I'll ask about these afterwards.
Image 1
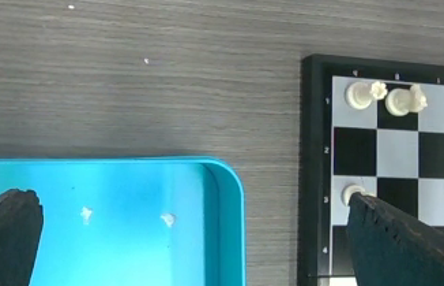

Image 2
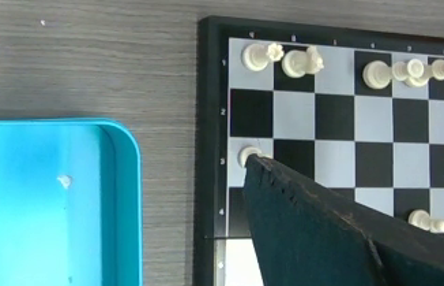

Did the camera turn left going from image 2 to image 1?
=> yes
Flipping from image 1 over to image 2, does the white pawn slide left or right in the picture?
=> left
